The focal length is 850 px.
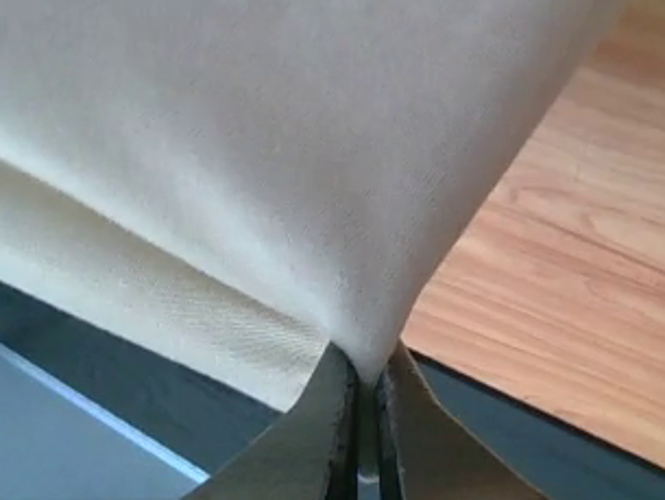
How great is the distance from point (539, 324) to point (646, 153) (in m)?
0.070

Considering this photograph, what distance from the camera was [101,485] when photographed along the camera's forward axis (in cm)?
48.5

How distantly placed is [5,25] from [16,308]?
28.1cm

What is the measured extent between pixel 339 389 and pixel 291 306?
0.130 feet

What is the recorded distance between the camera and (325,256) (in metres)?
0.150

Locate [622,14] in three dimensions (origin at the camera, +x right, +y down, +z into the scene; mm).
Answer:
(79, -64, 223)

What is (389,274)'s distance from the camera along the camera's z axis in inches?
5.80

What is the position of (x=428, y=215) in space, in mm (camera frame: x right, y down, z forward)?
(18, -7, 161)

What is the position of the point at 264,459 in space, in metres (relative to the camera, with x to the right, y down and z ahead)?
(-0.007, 0.022, 0.090)

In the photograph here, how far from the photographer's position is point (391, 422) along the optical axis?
0.331 feet

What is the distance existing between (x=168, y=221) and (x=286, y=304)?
3.4 cm

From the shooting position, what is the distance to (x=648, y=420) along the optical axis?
266mm

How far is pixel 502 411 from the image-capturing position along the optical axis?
0.298 m

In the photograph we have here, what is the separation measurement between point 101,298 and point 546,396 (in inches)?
6.53

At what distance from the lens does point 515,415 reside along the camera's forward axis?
0.968ft

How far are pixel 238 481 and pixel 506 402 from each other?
0.225 meters

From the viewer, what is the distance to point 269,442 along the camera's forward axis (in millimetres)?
96

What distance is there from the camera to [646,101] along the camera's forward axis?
229 millimetres
